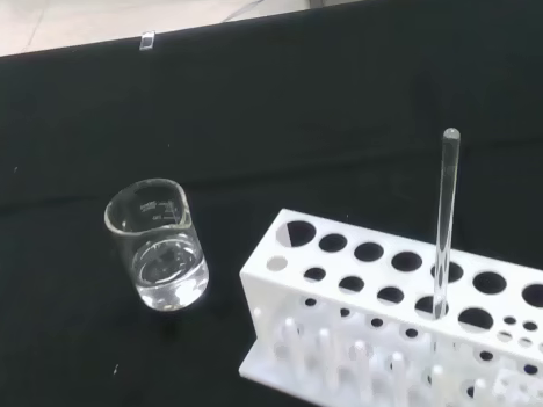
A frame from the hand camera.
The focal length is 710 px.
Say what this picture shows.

The picture shows laboratory items on a black cloth: a glass beaker with clear liquid and a white rack holding a thin, upright piece of glassware.

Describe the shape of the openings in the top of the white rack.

The openings are round.

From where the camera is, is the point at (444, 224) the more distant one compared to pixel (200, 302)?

no

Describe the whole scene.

A clear glass beaker holding some clear liquid sits on a black cloth surface. To its right is a white rack with rows of round holes and upright pegs, and a slender glass rod or tube stands in one of the holes. A strip of pale floor shows at the top left.

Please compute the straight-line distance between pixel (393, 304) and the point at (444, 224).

115 mm

